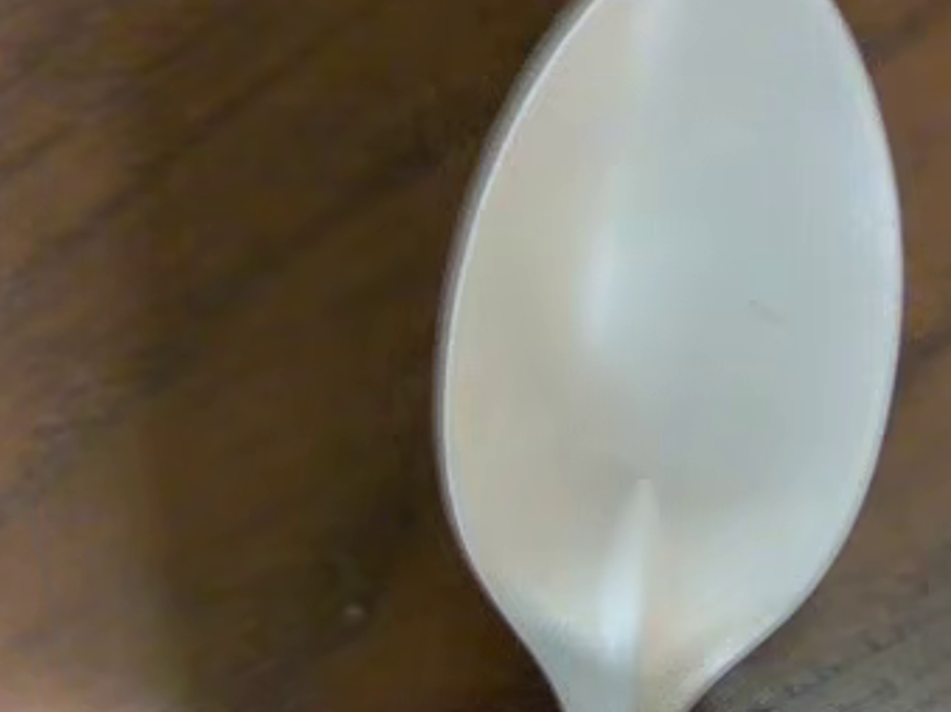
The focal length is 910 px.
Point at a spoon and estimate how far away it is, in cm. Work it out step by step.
Pixel: (671, 337)
Edge pixels: (441, 476), (861, 494)
Size in pixels = sqrt((861 - 441)^2 + (494 - 476)^2) = 420 px
Physical size ≈ 4.0 cm
Depth = focal length * physical size / size in pixels = 910 * 4.0 / 420 = 8.7 cm
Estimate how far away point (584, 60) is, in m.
0.078
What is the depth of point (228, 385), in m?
0.089
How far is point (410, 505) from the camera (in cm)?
9.1
